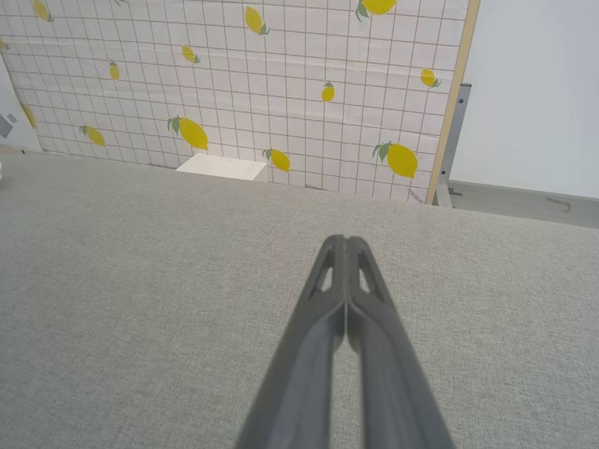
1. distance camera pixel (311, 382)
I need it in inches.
2.6 in
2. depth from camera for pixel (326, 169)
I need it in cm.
95.3 cm
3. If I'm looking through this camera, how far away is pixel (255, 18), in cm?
79.3 cm
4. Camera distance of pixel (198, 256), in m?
0.338 m
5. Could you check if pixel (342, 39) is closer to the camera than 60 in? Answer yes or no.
yes
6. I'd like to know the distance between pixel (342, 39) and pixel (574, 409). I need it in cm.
76.7 cm
